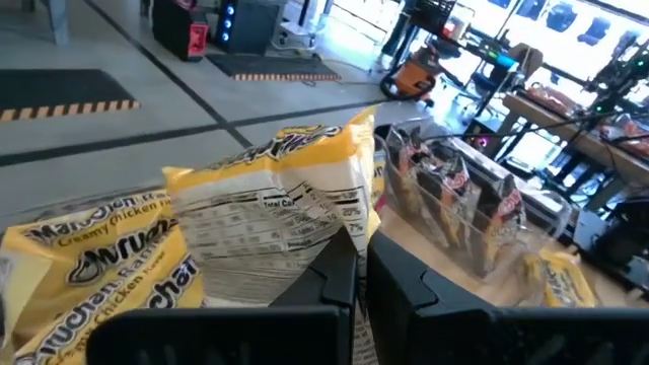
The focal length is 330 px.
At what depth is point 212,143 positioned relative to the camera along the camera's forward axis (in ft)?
6.016

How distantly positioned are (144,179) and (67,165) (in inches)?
11.79

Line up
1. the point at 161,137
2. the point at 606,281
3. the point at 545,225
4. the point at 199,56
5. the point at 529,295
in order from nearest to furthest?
the point at 529,295 < the point at 606,281 < the point at 545,225 < the point at 161,137 < the point at 199,56

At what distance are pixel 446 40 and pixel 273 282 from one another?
3.672m

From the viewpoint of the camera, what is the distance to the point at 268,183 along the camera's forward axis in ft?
0.343

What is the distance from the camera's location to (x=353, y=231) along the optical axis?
0.305 ft

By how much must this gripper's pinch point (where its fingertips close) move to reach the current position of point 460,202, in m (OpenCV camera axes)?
(0.174, 0.003, 0.342)

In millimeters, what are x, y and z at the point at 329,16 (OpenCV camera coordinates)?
(20, -2172, 4189)

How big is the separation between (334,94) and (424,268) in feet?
10.223

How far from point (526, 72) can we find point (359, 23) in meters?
2.074

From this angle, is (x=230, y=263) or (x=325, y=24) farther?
(x=325, y=24)

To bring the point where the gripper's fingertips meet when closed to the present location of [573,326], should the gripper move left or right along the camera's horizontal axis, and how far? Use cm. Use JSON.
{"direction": "right", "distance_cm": 1.6}

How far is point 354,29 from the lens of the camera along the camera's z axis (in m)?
4.253

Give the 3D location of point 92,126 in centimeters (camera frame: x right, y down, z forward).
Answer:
(-116.4, -29.7, 161.2)

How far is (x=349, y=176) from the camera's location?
3.61 inches

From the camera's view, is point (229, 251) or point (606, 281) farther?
point (606, 281)

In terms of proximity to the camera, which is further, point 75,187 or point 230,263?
point 75,187

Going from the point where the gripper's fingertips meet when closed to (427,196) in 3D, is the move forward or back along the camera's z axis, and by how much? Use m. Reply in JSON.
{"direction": "forward", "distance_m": 0.359}

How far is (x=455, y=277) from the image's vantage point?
1.418 feet

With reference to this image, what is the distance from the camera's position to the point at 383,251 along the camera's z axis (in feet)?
0.279

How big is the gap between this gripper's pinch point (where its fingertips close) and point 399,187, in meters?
0.399

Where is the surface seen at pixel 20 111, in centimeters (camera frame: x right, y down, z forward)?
(-144.6, -35.4, 153.2)

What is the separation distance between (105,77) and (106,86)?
0.436 feet

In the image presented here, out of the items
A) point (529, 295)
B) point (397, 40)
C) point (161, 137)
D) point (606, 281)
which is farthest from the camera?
point (397, 40)

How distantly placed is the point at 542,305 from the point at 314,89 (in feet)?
9.207

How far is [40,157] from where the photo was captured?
1.351 m

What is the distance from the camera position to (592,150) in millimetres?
1647
